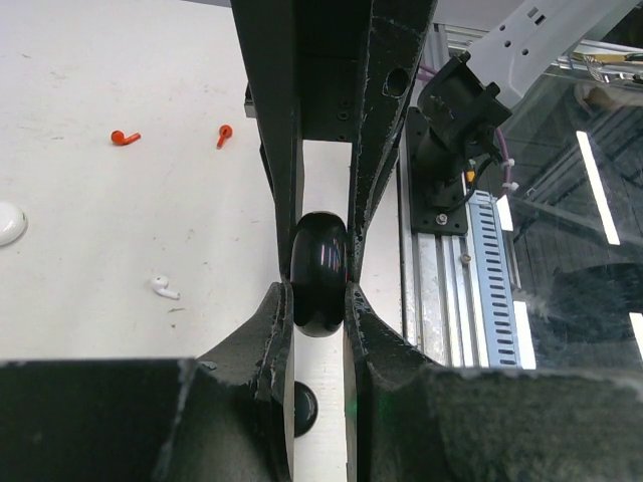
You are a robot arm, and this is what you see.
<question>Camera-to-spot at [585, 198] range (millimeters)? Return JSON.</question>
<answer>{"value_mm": 534}</answer>
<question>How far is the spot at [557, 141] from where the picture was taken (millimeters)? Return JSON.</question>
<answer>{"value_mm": 576}</answer>
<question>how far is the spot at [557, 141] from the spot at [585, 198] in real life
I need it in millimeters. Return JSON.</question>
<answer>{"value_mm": 100}</answer>
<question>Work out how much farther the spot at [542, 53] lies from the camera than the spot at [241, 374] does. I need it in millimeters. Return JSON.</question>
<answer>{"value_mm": 284}</answer>
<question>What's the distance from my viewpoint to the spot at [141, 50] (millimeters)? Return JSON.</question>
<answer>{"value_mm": 545}</answer>
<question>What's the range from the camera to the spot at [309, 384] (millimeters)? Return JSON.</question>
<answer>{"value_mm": 380}</answer>
